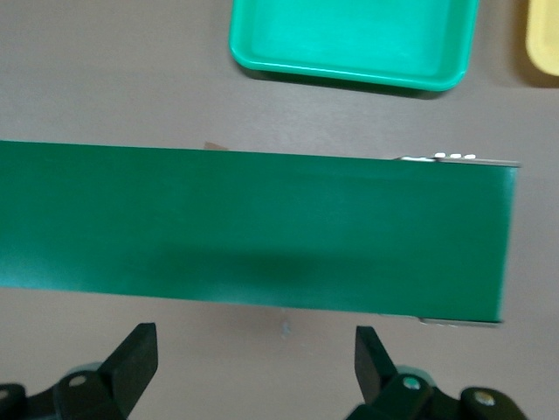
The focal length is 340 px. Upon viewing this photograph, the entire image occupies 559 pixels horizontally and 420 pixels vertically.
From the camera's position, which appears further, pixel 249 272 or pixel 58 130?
pixel 58 130

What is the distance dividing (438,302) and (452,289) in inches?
0.73

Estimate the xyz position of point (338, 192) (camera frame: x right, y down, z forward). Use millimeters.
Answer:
(53, -17, 320)

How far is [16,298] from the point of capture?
42.0 centimetres

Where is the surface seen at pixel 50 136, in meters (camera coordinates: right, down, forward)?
(-0.278, -0.089, 0.402)

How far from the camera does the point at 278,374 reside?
1.346ft

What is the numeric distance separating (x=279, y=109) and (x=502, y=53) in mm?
253

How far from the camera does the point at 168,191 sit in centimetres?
32.8

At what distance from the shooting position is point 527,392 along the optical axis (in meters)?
0.40

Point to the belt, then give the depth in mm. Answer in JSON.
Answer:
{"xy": [253, 228], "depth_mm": 327}

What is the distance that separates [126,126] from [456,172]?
362 mm

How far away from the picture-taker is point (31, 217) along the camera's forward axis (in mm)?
335

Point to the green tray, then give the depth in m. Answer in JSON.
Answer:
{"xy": [349, 39], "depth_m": 0.375}

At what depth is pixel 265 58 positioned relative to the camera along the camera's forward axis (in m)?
0.37

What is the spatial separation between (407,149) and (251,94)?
18.9 cm

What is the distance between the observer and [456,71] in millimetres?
353

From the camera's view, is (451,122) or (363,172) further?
(451,122)

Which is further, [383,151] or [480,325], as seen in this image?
[383,151]

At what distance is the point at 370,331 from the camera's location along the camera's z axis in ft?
0.46
